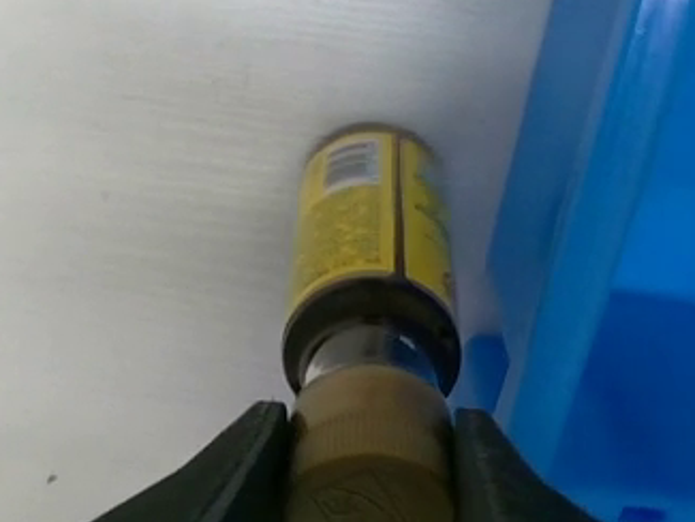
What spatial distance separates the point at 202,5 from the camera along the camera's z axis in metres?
0.24

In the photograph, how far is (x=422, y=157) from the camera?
236 mm

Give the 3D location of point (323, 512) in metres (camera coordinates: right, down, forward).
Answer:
(-0.004, 0.039, 0.128)

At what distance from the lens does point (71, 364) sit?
0.29m

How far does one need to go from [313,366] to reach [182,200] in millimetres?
127

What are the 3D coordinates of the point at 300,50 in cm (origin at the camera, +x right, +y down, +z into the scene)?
(-1.3, -6.0, 25.0)

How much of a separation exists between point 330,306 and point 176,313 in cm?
13.3

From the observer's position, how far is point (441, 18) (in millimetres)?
245

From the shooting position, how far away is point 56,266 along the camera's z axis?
28.0 centimetres

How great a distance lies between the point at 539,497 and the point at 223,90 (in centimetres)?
18.6

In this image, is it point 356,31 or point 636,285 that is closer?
point 356,31

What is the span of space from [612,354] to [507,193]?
0.193 feet

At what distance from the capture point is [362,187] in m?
0.21

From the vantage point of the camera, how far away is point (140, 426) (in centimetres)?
30.6

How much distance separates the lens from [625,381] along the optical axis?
8.72 inches

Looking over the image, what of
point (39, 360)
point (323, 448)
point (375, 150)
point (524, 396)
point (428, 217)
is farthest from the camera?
point (39, 360)

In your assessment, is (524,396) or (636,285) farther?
(636,285)

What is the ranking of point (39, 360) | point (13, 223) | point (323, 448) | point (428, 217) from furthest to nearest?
point (39, 360) > point (13, 223) > point (428, 217) > point (323, 448)

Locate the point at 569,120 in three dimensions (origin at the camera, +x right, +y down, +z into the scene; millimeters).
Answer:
(52, -32, 195)

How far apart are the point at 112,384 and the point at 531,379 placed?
0.18m

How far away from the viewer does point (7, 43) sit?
251 millimetres

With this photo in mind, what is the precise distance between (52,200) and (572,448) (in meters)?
0.18
